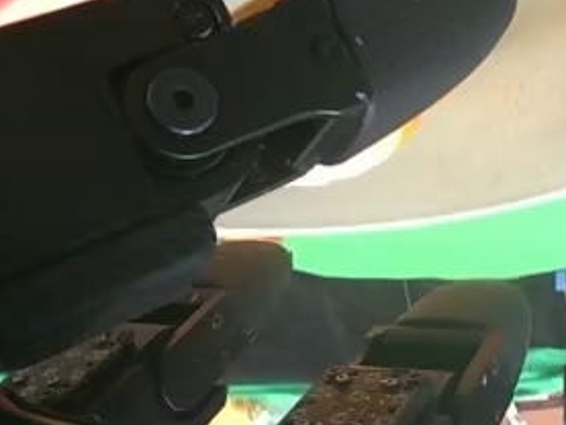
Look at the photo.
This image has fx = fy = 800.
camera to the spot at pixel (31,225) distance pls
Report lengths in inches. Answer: 3.0 in
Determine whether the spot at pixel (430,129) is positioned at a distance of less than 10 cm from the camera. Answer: no
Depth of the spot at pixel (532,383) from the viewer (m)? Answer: 1.189 m
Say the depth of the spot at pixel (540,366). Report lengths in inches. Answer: 46.0 in
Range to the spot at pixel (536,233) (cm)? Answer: 64.2 cm
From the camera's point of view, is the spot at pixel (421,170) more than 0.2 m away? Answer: yes
